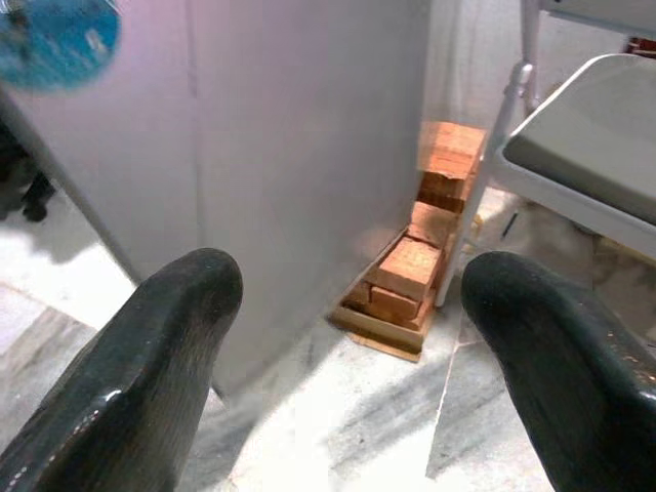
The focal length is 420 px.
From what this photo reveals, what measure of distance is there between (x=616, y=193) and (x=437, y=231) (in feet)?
1.080

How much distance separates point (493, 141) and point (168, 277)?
66.6 cm

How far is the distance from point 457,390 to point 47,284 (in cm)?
105.2

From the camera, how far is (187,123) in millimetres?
298

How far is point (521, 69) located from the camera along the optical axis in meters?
0.589

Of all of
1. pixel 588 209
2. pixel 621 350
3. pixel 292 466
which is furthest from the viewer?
pixel 292 466

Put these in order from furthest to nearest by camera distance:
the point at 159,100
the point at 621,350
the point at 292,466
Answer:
the point at 292,466 > the point at 159,100 > the point at 621,350

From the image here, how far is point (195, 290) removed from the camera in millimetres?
78

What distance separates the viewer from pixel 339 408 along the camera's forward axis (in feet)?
2.644

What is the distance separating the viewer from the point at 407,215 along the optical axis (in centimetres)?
83.2

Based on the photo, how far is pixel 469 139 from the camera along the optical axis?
967 mm

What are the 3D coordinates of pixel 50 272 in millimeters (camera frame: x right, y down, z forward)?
(-766, 68, 1106)

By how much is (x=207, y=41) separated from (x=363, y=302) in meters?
0.654

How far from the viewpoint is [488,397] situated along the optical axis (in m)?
0.791

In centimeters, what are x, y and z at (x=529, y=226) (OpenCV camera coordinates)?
(51.2, -5.5, 106.5)

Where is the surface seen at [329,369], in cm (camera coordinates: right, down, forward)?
(-0.6, 25.6, 85.8)

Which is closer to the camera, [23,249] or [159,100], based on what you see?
[159,100]

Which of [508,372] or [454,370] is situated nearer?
[508,372]

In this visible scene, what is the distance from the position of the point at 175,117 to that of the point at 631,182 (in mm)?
574

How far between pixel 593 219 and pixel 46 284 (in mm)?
1237

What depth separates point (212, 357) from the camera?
9.1 centimetres

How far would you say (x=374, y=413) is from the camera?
31.24 inches

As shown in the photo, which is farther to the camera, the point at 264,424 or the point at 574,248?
the point at 574,248
